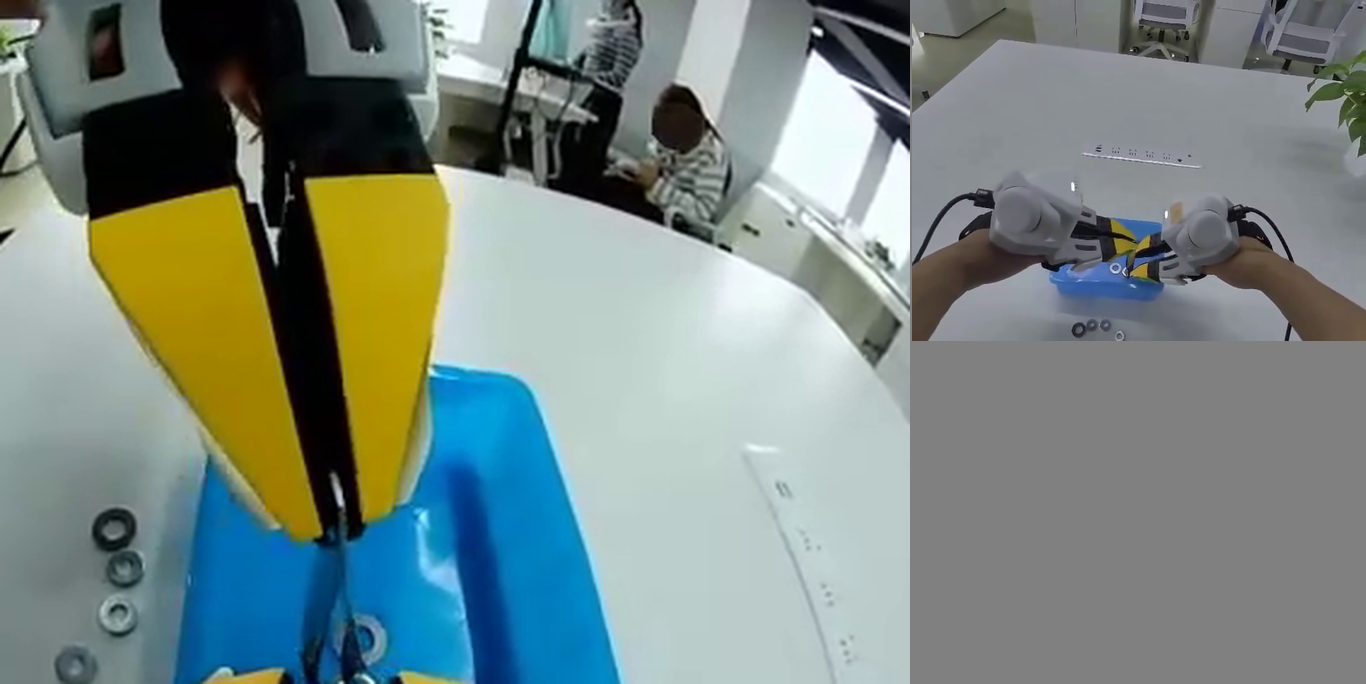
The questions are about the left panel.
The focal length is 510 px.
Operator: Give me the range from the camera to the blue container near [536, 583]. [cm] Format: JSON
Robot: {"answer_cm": 16.5}
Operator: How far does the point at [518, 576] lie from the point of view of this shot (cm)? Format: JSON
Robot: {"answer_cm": 17.8}
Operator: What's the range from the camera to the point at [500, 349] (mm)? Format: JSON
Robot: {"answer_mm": 326}
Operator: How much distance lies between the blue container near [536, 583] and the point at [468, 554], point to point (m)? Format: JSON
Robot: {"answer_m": 0.038}
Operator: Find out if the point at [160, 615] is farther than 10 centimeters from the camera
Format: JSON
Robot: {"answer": true}
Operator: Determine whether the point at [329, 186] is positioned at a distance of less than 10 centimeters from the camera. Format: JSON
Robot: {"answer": true}
